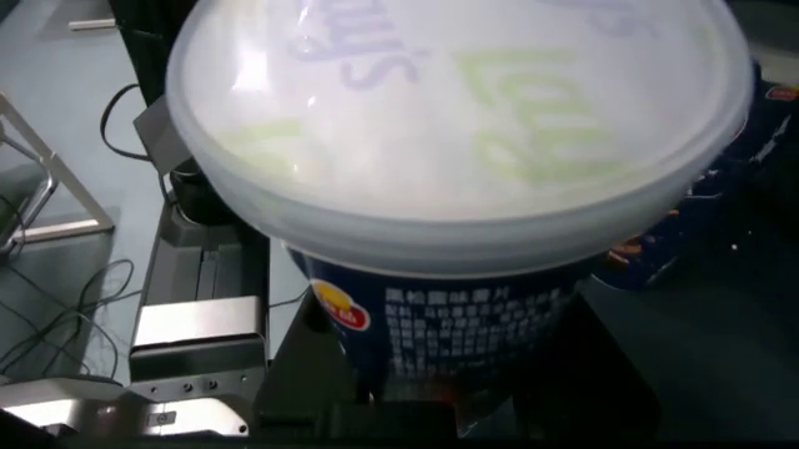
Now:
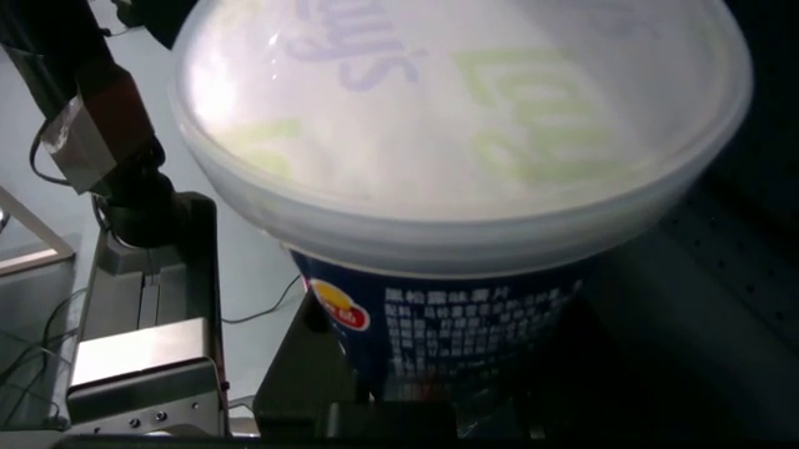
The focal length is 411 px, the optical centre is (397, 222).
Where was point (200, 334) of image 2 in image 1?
[252, 312]
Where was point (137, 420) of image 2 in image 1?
[190, 385]
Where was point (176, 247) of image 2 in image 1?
[234, 227]
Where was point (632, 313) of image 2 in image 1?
[685, 333]
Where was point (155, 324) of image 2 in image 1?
[211, 297]
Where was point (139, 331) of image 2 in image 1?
[195, 302]
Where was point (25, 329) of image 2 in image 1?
[64, 293]
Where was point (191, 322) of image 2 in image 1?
[244, 299]
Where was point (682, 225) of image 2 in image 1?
[741, 252]
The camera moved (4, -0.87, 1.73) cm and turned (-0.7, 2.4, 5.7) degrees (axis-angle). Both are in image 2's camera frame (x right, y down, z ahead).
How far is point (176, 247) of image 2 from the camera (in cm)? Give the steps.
In image 1: (234, 227)
Lens distortion: small
Corrected for the turn = (234, 227) rotated by (0.7, -2.4, -5.7) degrees = (215, 239)
Disparity in x = 215 − 176 = 39 px
Pixels from centre = 215 − 397 = -182 px
Depth = (focal length × move right − pixels from centre × move ahead) / disparity = (411 × 4 − (-182) × 1.73) / 39 = (1644 − (-314.86)) / 39 = 1958.86 / 39 = 50.2 cm
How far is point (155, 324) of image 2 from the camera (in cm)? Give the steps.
In image 1: (211, 297)
Lens distortion: small
Corrected for the turn = (211, 297) rotated by (0.7, -2.4, -5.7) degrees = (199, 313)
Disparity in x = 199 − 155 = 44 px
Pixels from centre = 199 − 397 = -198 px
Depth = (focal length × move right − pixels from centre × move ahead) / disparity = (411 × 4 − (-198) × 1.73) / 44 = (1644 − (-342.54)) / 44 = 1986.54 / 44 = 45.1 cm
